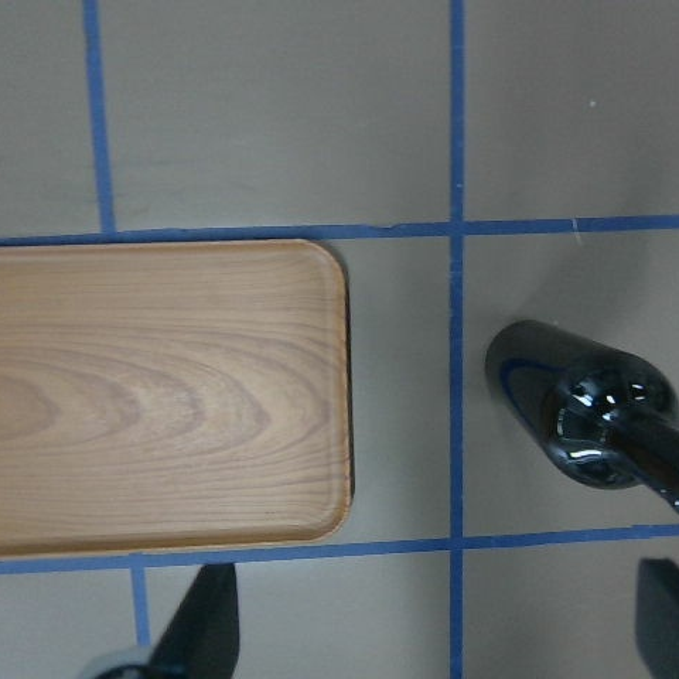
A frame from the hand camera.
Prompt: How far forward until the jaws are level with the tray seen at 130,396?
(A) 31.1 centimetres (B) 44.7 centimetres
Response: A

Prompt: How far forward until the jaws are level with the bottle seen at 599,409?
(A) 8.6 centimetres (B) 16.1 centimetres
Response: B

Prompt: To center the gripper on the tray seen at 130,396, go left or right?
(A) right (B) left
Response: B

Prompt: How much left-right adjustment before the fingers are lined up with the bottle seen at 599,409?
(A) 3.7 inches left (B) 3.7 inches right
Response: B

